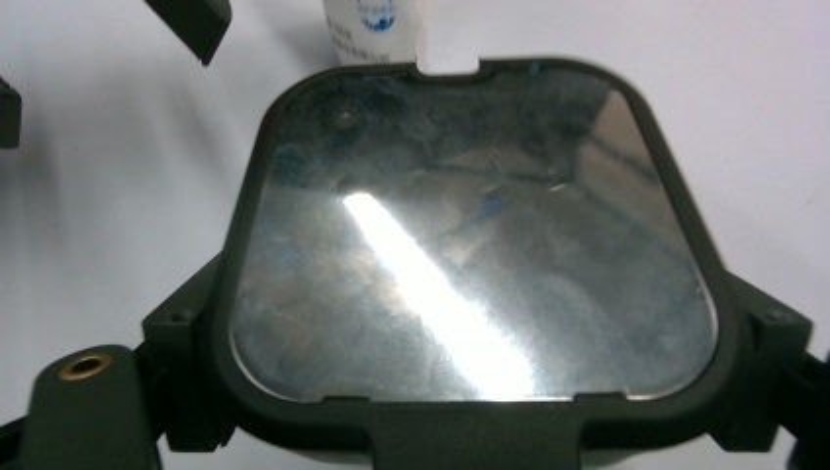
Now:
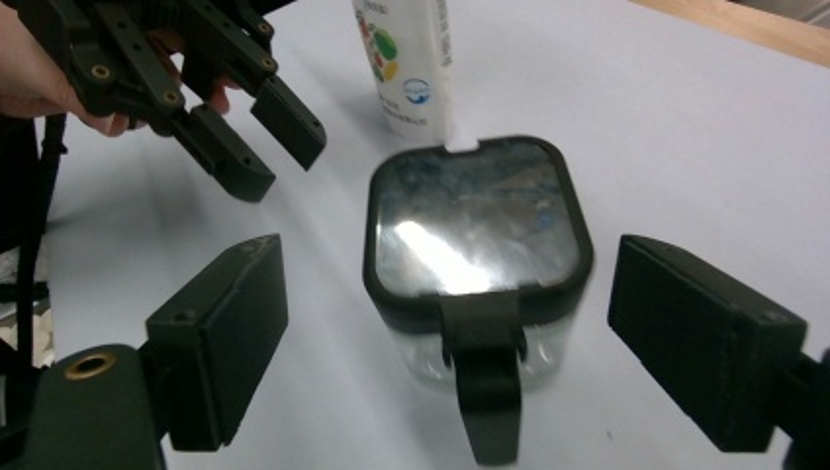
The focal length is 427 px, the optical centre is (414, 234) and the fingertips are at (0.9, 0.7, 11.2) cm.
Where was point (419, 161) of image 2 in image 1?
[364, 87]
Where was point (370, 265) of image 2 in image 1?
[221, 306]
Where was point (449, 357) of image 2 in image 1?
out of view
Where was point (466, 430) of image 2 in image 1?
out of view
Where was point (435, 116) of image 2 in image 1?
[402, 52]
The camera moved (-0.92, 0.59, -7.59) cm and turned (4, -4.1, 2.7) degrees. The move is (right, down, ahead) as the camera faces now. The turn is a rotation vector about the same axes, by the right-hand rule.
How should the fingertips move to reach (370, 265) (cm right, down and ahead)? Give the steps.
Match in image 1: (221, 306)
Lens distortion: small
With the camera's turn undone = (221, 306) rotated by (-4, 4.1, -2.7) degrees = (258, 343)
Parallax in x = 258 - 370 = -112 px
Pixels from centre = 258 - 414 = -156 px
Depth = (focal length * move right - pixels from centre * move ahead) / parallax = (427 * (-0.92) - (-156) * (-7.59)) / (-112) = (-392.84 - 1184.04) / (-112) = -1576.88 / (-112) = 14.1 cm
Right of the camera = (x - centre x) * depth / focal length = (370 - 414) * 14.1 / 427 = -1.5 cm
Down from the camera = (y - centre y) * depth / focal length = (265 - 234) * 14.1 / 427 = 1.0 cm
Offset = (right, down, depth) - fingertips = (-1.5, 1.0, 14.1) - (0.9, 0.7, 11.2) = (-2.4, 0.3, 2.9) cm
Between the fingers? no
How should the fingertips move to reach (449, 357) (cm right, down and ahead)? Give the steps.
Match in image 1: out of view, so can't triangulate
Estimated depth ≈ 12.3 cm
Right of the camera = (x - centre x) * depth / focal length = (449 - 414) * 12.3 / 427 = 1.0 cm
Down from the camera = (y - centre y) * depth / focal length = (357 - 234) * 12.3 / 427 = 3.5 cm
Offset = (right, down, depth) - fingertips = (1.0, 3.5, 12.3) - (0.9, 0.7, 11.2) = (0.1, 2.8, 1.1) cm
Between the fingers? no
